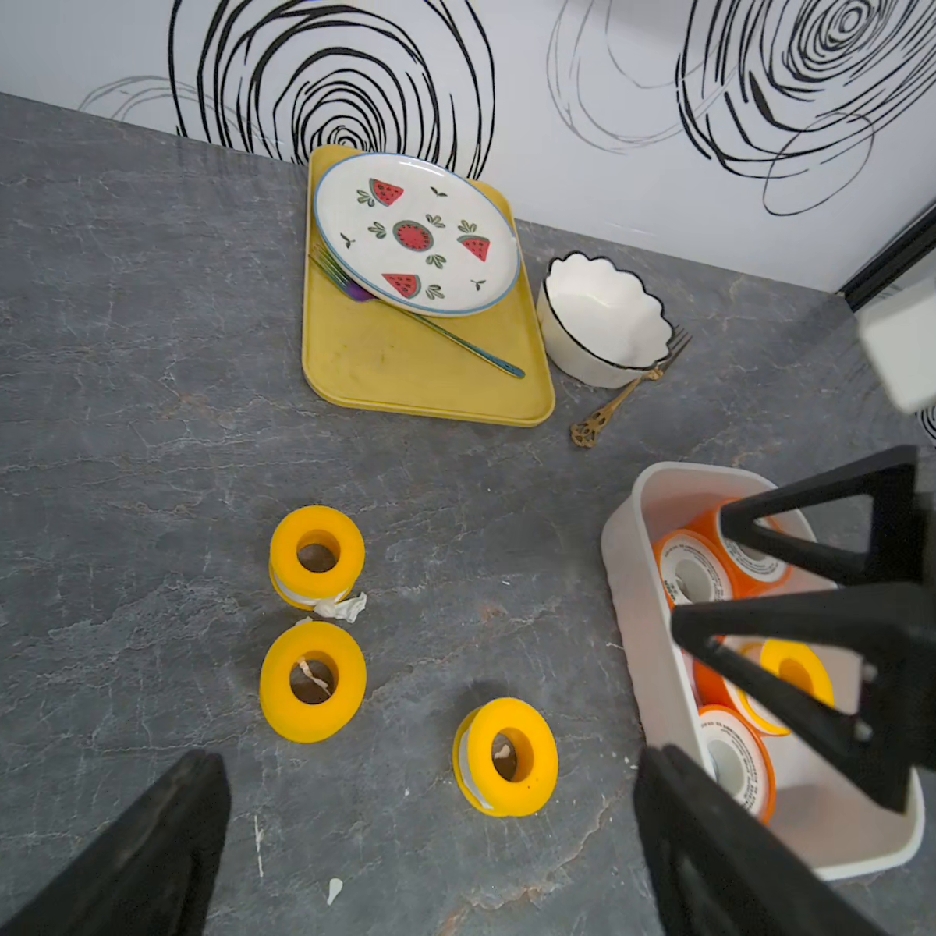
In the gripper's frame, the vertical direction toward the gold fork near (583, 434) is down.
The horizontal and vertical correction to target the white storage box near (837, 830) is 0.265 m right and 0.259 m down.
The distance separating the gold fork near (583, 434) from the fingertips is 0.409 m.
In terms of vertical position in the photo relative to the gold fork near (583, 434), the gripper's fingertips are further down.
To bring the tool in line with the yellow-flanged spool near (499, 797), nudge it right.
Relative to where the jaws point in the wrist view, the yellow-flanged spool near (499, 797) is 0.193 m down.
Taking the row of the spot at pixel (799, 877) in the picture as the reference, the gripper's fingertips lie above it.
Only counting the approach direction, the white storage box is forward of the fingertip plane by 0.142 m.
